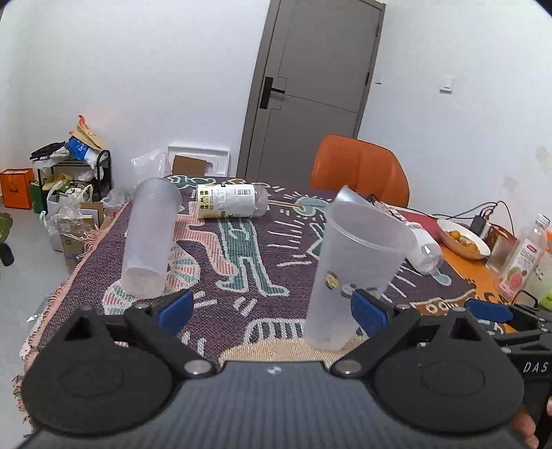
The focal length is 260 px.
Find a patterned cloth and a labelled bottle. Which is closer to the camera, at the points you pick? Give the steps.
Patterned cloth: at (248, 271), depth ≈ 36.5 cm
Labelled bottle: at (221, 200), depth ≈ 44.6 cm
Depths: 36.5 < 44.6
Closer to the camera: patterned cloth
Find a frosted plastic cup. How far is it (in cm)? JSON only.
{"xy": [158, 200], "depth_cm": 35.2}
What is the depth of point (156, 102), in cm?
152.7
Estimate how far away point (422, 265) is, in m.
0.434
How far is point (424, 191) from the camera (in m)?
1.220
